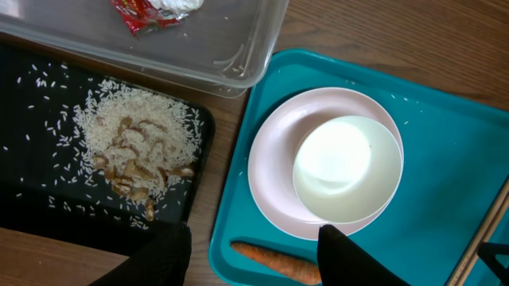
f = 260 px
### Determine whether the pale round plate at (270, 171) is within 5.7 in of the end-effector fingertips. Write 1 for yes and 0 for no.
0

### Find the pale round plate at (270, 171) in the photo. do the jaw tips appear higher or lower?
lower

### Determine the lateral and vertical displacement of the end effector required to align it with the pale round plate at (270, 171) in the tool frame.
right: 0.7 in, down: 3.7 in

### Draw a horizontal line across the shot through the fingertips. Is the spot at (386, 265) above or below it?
below

